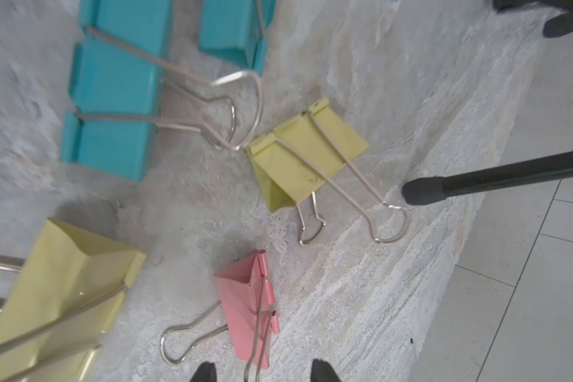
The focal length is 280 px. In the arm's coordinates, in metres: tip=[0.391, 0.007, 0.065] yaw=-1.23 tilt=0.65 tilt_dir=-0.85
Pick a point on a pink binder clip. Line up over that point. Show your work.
Pink binder clip: pixel (243, 282)
Going straight down, the gripper lands at: (202, 302)
Offset right in the image ≈ 0.011 m
Offset up in the image ≈ 0.014 m
Image right, in the arm's axes = (cos(yaw), sin(yaw)) = (cos(-1.23), sin(-1.23)) = (0.334, -0.942)
Image up, in the arm's axes = (-sin(yaw), cos(yaw)) = (0.942, 0.334)
Move = offset right × image right + offset up × image up = 0.011 × (0.334, -0.942) + 0.014 × (0.942, 0.334) = (0.017, -0.006) m
Goal = tip + move = (0.391, 0.007) + (0.017, -0.006) = (0.408, 0.001) m
Distance to move = √(0.017² + (-0.006)²) = 0.018 m
Lined up before the move (within 0.02 m)? 0.018 < 0.02, so yes
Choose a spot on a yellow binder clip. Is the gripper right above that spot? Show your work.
Yellow binder clip: pixel (299, 155)
Going straight down, the gripper lands at: (202, 302)
Offset right in the image ≈ 0.039 m
Offset up in the image ≈ 0.065 m
Image right, in the arm's axes = (cos(yaw), sin(yaw)) = (cos(-1.23), sin(-1.23)) = (0.334, -0.942)
Image up, in the arm's axes = (-sin(yaw), cos(yaw)) = (0.942, 0.334)
Move = offset right × image right + offset up × image up = 0.039 × (0.334, -0.942) + 0.065 × (0.942, 0.334) = (0.074, -0.015) m
Goal = tip + move = (0.391, 0.007) + (0.074, -0.015) = (0.465, -0.008) m
Distance to move = √(0.074² + (-0.015)²) = 0.076 m
Lined up (within 0.02 m)? 0.076 ≥ 0.02, so no
